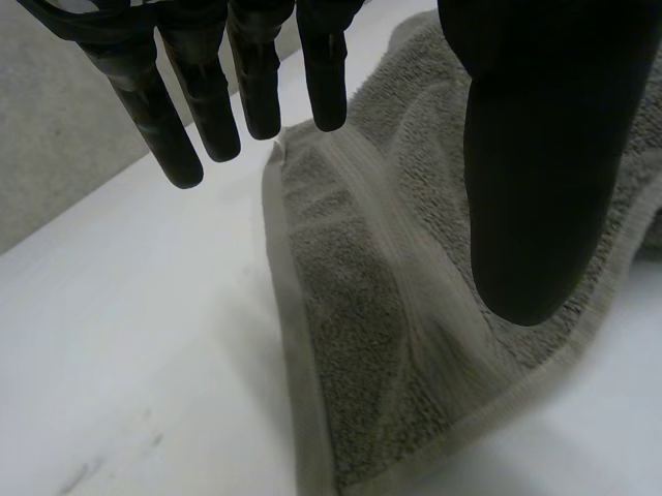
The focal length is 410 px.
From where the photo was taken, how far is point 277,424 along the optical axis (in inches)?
13.56

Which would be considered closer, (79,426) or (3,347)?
(79,426)

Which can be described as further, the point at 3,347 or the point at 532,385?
the point at 3,347

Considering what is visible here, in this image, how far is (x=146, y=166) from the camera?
67.6cm

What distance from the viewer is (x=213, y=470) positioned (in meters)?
0.33

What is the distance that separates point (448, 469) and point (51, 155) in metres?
0.70

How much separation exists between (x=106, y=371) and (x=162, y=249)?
0.16 metres

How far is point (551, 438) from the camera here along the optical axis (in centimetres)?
29.1

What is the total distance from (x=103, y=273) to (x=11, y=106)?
0.30m

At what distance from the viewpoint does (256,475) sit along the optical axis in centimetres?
32.2

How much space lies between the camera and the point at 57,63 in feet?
1.98

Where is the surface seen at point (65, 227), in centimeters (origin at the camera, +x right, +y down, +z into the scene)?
(-41.5, -3.7, 62.8)

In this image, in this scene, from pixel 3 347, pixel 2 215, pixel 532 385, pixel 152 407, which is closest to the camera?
pixel 532 385

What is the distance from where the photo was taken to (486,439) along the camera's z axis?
0.30 metres

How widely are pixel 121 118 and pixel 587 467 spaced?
0.76m

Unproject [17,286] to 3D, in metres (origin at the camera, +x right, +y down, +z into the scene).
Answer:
(-0.440, 0.049, 0.562)

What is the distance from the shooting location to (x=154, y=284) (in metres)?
0.49

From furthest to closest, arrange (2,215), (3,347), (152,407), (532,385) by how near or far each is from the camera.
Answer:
(2,215)
(3,347)
(152,407)
(532,385)

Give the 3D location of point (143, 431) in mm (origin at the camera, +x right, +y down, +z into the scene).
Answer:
(-174, 166, 371)

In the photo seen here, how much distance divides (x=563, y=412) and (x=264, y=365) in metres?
0.25

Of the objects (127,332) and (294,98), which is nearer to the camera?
(127,332)

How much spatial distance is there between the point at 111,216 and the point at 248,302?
0.32 m

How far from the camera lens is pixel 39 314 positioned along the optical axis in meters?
0.51
